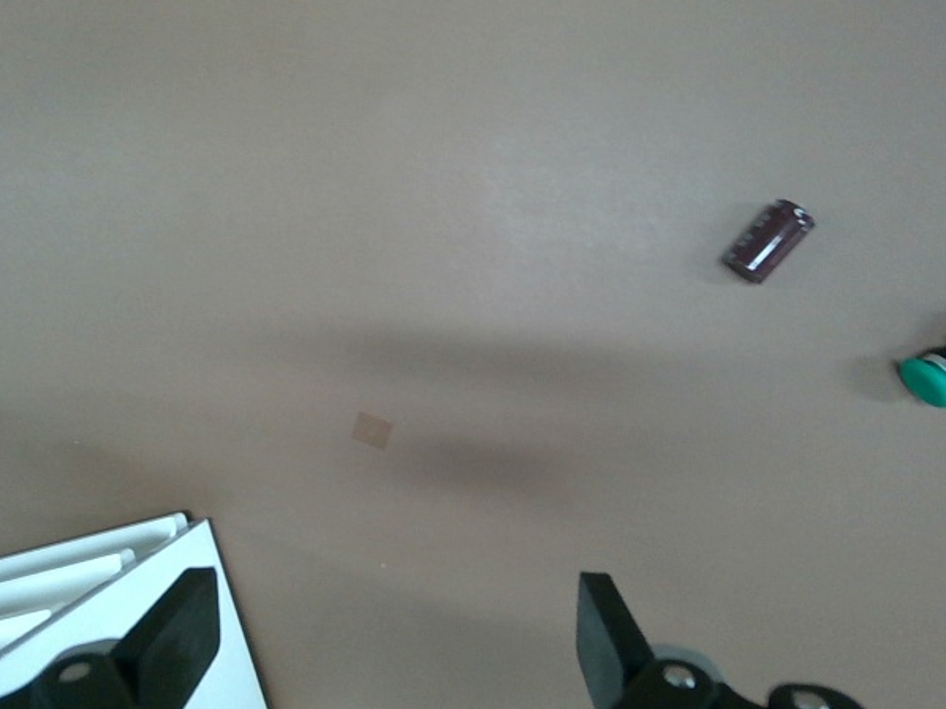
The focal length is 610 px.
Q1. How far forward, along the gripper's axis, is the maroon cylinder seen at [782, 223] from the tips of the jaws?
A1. 24.9 cm or so.

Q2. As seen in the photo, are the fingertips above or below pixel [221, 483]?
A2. The fingertips appear below pixel [221, 483] in the photo.

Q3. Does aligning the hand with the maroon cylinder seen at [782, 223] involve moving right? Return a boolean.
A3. true

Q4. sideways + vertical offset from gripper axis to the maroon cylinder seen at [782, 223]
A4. Move 23.5 cm right and 12.2 cm up.

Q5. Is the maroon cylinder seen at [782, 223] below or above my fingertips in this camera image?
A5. The maroon cylinder seen at [782, 223] appears above the fingertips in the camera image.

